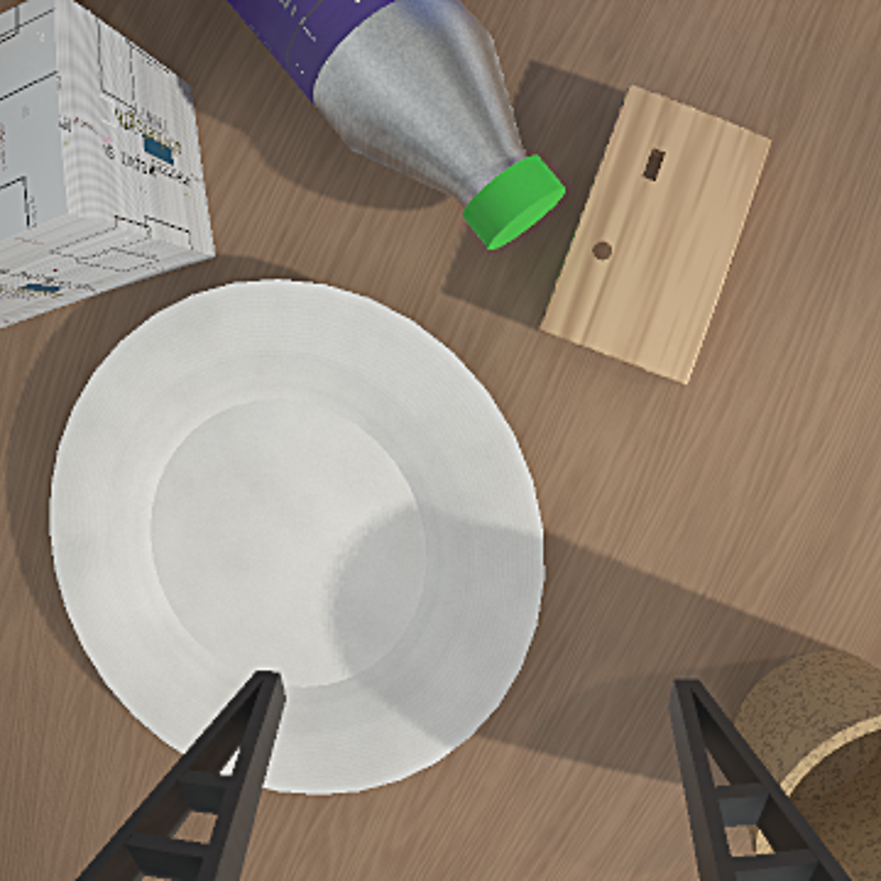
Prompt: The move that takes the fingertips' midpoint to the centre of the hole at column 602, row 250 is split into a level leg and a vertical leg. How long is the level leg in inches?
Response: 4

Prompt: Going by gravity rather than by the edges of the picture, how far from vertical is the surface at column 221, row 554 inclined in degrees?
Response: 90

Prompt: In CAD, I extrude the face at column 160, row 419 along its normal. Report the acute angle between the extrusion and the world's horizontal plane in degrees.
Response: 68

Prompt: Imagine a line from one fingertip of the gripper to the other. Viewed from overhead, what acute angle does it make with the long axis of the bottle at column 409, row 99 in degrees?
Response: 51

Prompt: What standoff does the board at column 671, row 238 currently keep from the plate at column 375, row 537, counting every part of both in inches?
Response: 1

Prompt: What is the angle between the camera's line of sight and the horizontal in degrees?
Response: 80

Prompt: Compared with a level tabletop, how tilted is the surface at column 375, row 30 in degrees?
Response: 1

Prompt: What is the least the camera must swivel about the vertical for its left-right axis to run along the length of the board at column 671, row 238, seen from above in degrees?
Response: 70

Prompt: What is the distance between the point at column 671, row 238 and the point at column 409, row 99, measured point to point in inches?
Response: 4

